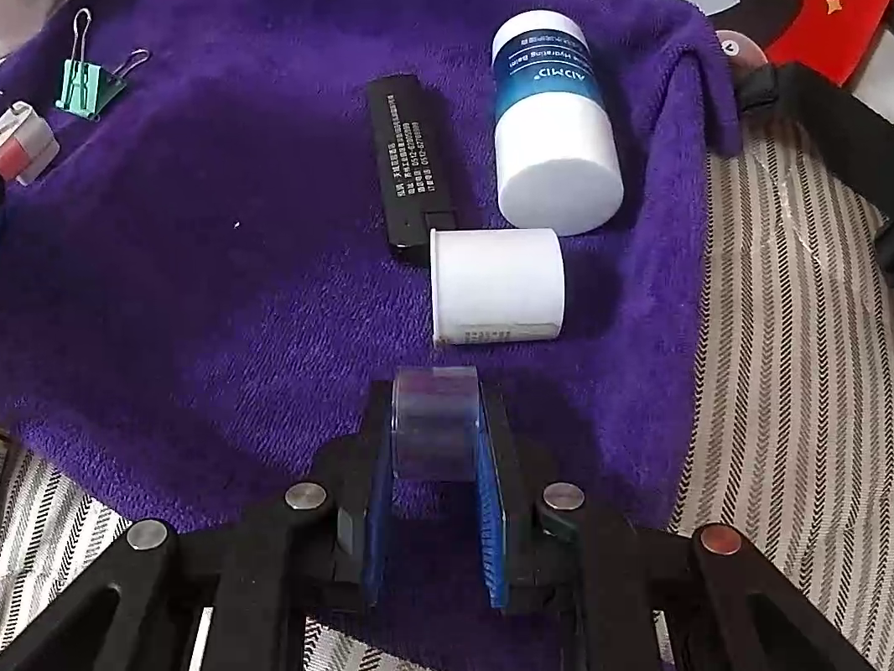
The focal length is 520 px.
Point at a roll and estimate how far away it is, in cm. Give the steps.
Pixel: (497, 288)
Edge pixels: (431, 288), (565, 285)
Size in pixels = √((565 − 431)² + (288 − 285)²) = 134 px
True size ≈ 3.1 cm
Distance = focal length × true size ÷ size in pixels = 520 × 3.1 ÷ 134 = 12.0 cm
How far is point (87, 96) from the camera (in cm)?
19.8
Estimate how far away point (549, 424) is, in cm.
12.2
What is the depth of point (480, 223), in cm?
15.5
